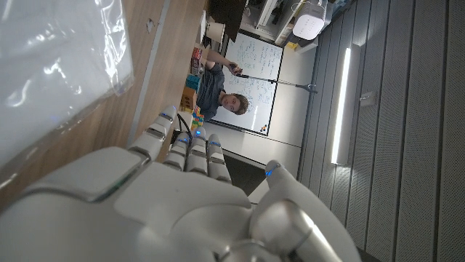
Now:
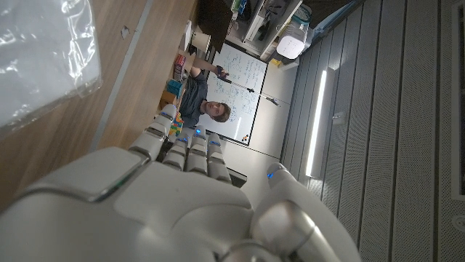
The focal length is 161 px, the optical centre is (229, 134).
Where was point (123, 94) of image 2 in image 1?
[151, 91]
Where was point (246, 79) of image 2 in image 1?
[261, 67]
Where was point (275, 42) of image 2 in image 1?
[291, 24]
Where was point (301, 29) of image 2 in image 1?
[319, 5]
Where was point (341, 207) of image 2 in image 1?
[373, 196]
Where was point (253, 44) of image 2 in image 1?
[267, 29]
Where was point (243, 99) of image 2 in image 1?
[259, 88]
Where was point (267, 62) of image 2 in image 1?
[282, 47]
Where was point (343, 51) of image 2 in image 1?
[370, 23]
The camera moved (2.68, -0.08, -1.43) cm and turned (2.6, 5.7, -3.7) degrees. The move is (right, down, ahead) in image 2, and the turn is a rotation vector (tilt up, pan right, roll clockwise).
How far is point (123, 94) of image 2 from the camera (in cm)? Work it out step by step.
In image 1: (151, 91)
Lens distortion: small
With the camera's turn undone = (151, 91) rotated by (-2.6, -5.7, 3.7) degrees = (134, 91)
Disparity in x = 134 − 123 = 11 px
Pixels from centre = 134 − 229 = -95 px
Depth = (focal length × move right − pixels from centre × move ahead) / disparity = (161 × 2.68 − (-95) × (-1.43)) / 11 = (431.48 − 135.85) / 11 = 295.63 / 11 = 26.9 cm
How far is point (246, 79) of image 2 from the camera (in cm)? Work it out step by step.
In image 1: (261, 67)
Lens distortion: small, but non-square pixels can throw off triangulation
Estimated depth ≈ 228.4 cm
